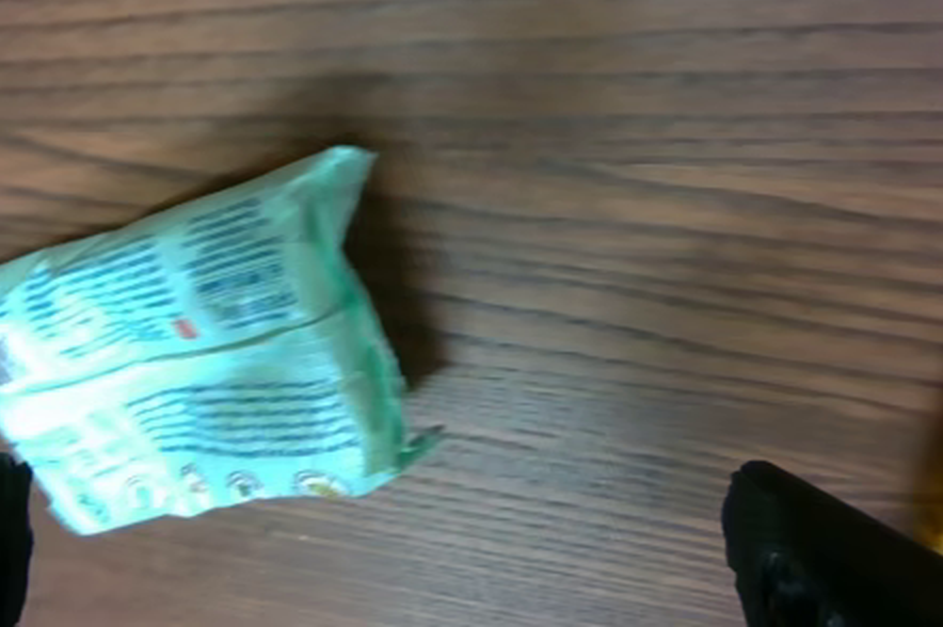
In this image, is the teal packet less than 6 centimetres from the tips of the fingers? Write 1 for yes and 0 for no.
0
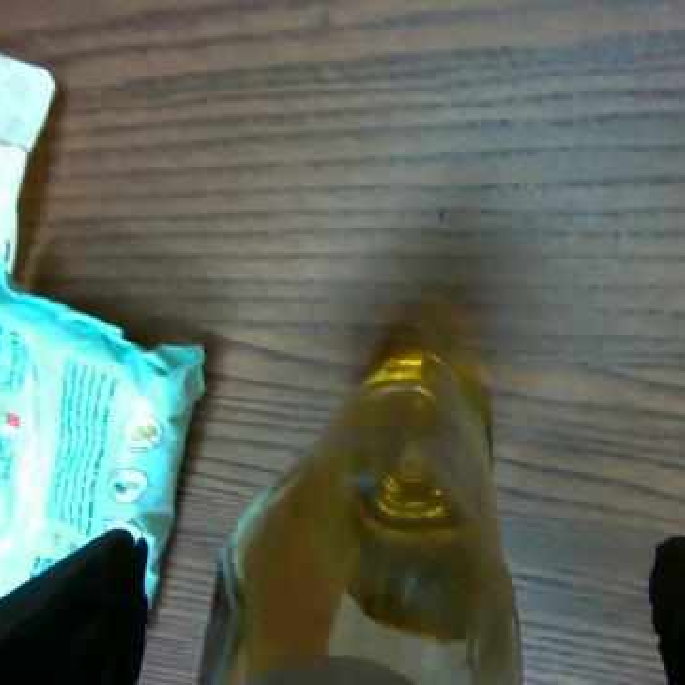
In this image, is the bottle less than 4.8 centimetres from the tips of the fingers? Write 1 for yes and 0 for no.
1
